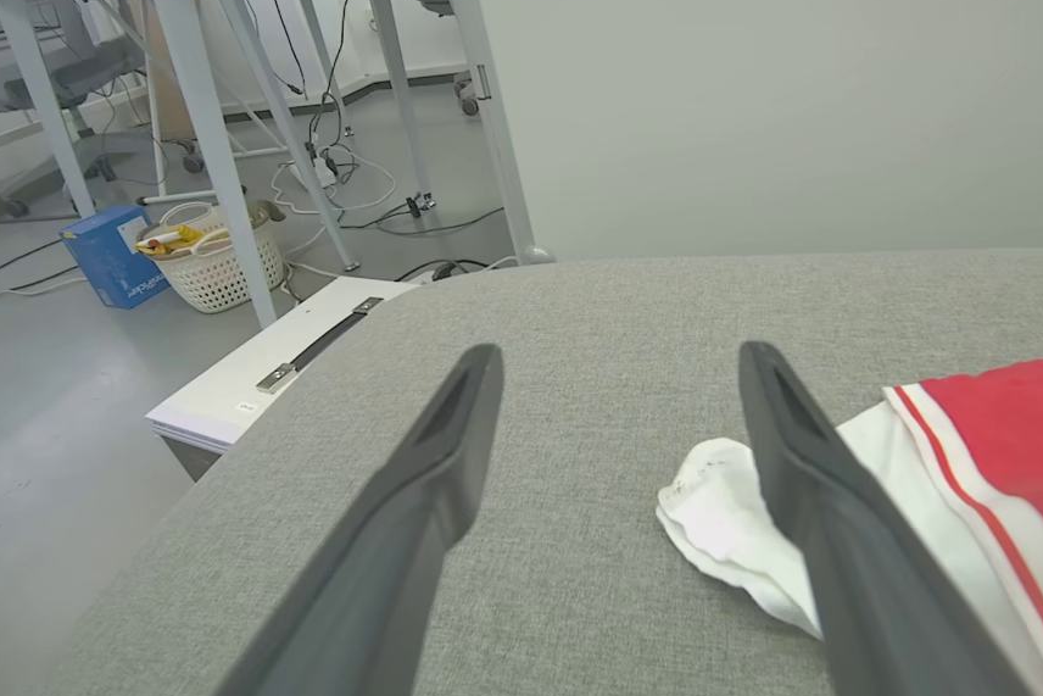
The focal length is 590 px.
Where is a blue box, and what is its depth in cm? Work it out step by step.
Pixel: (124, 277)
Opposite edges: (96, 213), (141, 301)
Apparent size = √((141 - 96)² + (301 - 213)²) = 99 px
Actual size ≈ 21.1 cm
Distance = focal length × actual size / apparent size = 590 × 21.1 / 99 = 125.7 cm
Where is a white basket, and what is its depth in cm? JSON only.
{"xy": [200, 271], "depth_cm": 118.5}
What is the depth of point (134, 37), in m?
1.933
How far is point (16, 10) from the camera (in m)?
1.143
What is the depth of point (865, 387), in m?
0.263
